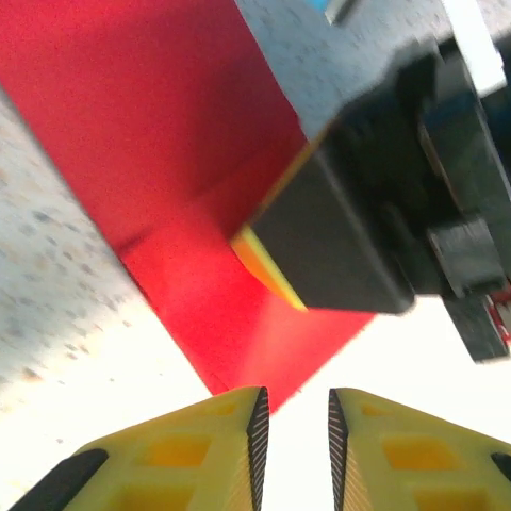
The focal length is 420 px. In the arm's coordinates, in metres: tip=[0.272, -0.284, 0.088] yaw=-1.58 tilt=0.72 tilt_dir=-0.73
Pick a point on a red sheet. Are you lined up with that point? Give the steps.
Red sheet: at (151, 100)
Going straight down, the gripper lands at: (199, 350)
Error right in the image: about -0.020 m
Error up in the image: about 0.094 m
Image right, in the arm's axes = (cos(yaw), sin(yaw)) = (cos(-1.58), sin(-1.58)) = (-0.009, -1.000)
Image up, in the arm's axes = (-sin(yaw), cos(yaw)) = (1.000, -0.009)
Move = error right * image right + error up * image up = -0.020 * (-0.009, -1.000) + 0.094 * (1.000, -0.009) = (0.094, 0.019) m
Target = tip + move = (0.272, -0.284) + (0.094, 0.019) = (0.366, -0.265) m
Distance to move = sqrt(0.094^2 + 0.019^2) = 0.096 m
Lined up (within 0.02 m)? 0.096 >= 0.02, so no
